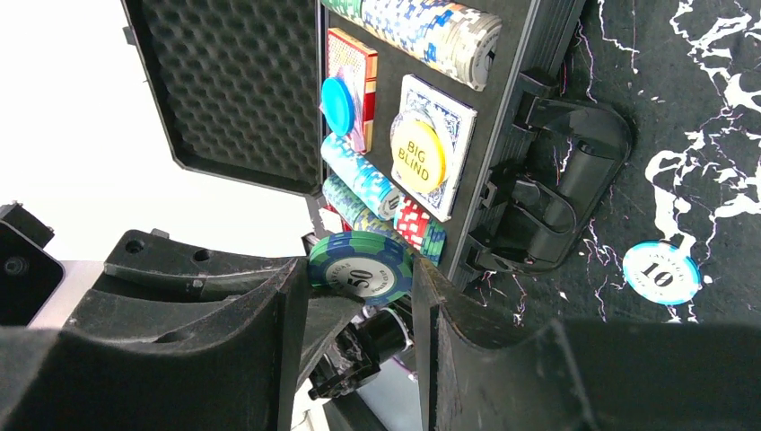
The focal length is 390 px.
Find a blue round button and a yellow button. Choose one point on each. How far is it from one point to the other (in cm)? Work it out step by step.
Blue round button: at (336, 98), depth ≈ 32.7 cm
Yellow button: at (415, 143), depth ≈ 26.1 cm
Gap in the image plane ≈ 7.9 cm
Depth gap = 32.7 - 26.1 = 6.6 cm
Straight-line distance = √(gap in the image plane² + depth gap²) = √(7.9² + 6.6²) = 10.3 cm
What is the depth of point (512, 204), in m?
0.273
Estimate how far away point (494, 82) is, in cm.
21.9
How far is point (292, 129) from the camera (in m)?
0.455
